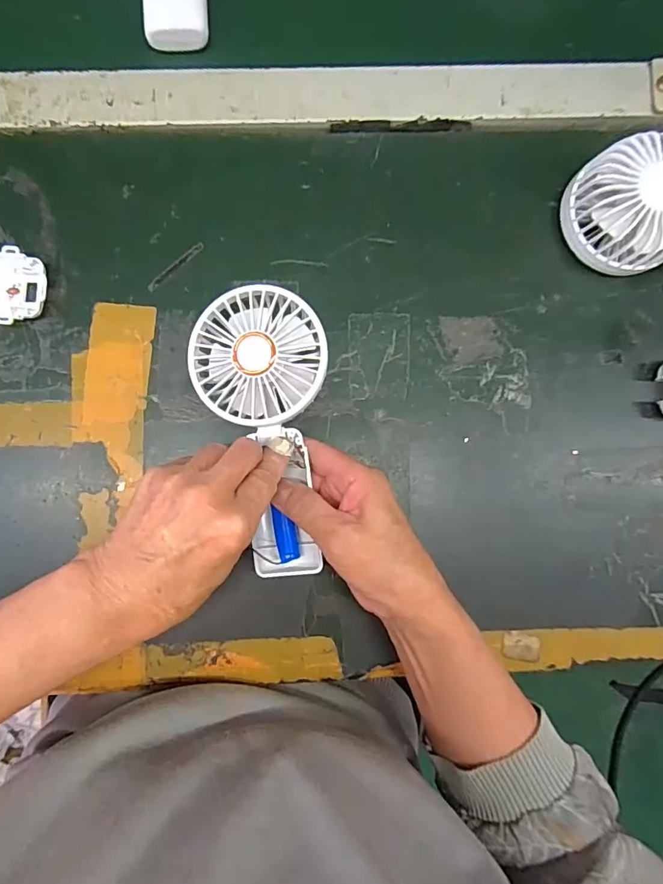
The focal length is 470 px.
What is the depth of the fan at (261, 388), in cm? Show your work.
Opposite edges: (261, 284), (261, 579)
Real span ≈ 19.0 cm
Span in the image = 579 − 284 = 295 px
Depth = focal length × real span ÷ span in the image = 470 × 19.0 ÷ 295 = 30.3 cm
